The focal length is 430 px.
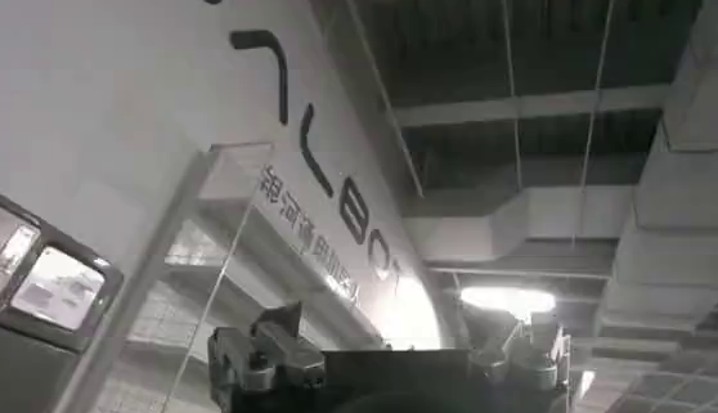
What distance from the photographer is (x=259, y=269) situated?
7.302 feet

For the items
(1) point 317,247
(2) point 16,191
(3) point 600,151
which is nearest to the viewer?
(2) point 16,191

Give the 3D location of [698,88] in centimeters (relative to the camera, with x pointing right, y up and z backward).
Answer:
(223.0, 77.7, -275.0)

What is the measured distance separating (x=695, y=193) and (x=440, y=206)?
7.446 ft

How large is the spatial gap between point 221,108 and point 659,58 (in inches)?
133.91

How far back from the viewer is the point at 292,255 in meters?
2.101

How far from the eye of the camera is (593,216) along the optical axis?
4655 millimetres

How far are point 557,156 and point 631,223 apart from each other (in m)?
0.982

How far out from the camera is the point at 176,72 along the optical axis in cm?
179.9

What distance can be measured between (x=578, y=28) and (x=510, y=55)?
1.916 feet

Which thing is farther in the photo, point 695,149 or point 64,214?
point 695,149

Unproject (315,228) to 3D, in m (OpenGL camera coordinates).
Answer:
(-0.289, -0.147, -2.865)

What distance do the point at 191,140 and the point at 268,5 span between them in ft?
3.457

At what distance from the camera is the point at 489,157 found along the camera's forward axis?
15.709 feet

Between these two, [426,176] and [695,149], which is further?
[426,176]

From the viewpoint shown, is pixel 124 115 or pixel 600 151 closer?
pixel 124 115

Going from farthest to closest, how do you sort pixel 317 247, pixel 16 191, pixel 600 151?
pixel 600 151 → pixel 317 247 → pixel 16 191

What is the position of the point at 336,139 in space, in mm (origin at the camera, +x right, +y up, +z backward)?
(-168, 496, -3191)

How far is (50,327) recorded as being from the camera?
1.843ft

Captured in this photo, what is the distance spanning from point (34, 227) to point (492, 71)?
3935 mm

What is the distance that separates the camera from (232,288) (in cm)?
181.9

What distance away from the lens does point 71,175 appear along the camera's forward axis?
1377mm

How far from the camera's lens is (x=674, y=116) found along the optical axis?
3.135 meters
